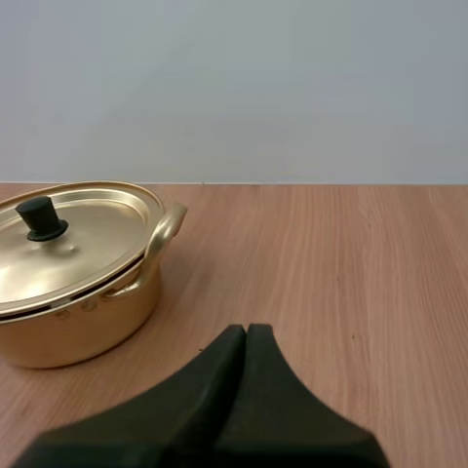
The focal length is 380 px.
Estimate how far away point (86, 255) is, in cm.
25.9
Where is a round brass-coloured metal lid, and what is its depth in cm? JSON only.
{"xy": [25, 275], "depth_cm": 24.3}
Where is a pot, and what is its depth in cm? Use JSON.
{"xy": [68, 253], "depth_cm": 25.9}
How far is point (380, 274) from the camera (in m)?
0.34
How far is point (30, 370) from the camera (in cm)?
26.8
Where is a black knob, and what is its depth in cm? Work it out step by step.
Pixel: (38, 214)
Edge pixels: (34, 198), (51, 239)
Size in the image = sqrt((51 - 34)^2 + (239 - 198)^2) = 44 px
Physical size ≈ 3.2 cm
Depth = focal length * physical size / size in the image = 380 * 3.2 / 44 = 27.6 cm
